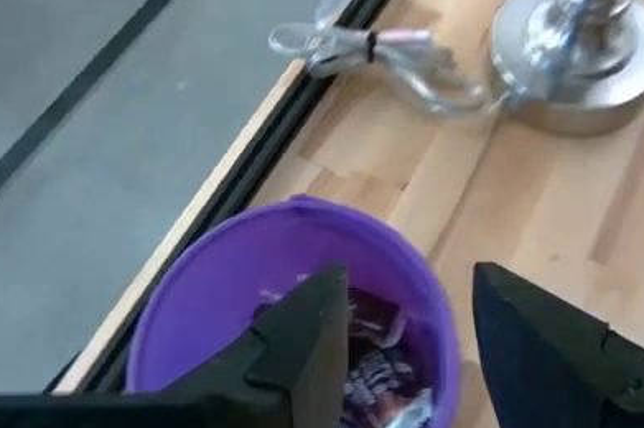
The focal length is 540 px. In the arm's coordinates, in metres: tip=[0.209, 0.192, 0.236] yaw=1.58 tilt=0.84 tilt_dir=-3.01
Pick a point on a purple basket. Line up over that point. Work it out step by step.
Purple basket: at (295, 236)
Spot straight below the gripper: (433, 389)
Error right in the picture: about -0.067 m
Error up in the picture: about 0.077 m
Picture right, in the arm's axes = (cos(yaw), sin(yaw)) = (cos(1.58), sin(1.58)) = (-0.009, 1.000)
Picture up, in the arm's axes = (-sin(yaw), cos(yaw)) = (-1.000, -0.009)
Move = error right * picture right + error up * picture up = -0.067 * (-0.009, 1.000) + 0.077 * (-1.000, -0.009) = (-0.076, -0.068) m
Goal = tip + move = (0.209, 0.192) + (-0.076, -0.068) = (0.133, 0.124) m
Distance to move = sqrt((-0.076)^2 + (-0.068)^2) = 0.102 m
Lined up before moving (within 0.02 m)? 0.102 >= 0.02, so no
